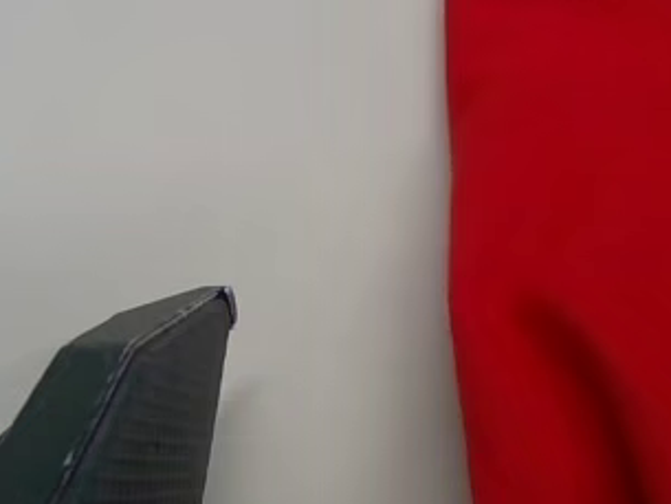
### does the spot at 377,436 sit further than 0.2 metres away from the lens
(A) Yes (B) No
B

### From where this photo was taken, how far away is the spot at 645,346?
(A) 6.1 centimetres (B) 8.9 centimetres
B

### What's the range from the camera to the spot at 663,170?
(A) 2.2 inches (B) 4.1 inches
B

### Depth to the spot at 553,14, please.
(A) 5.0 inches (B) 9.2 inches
A

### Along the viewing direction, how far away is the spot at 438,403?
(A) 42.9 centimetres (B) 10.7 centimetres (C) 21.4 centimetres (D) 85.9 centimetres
B

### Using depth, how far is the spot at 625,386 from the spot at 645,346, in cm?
0.6 centimetres.

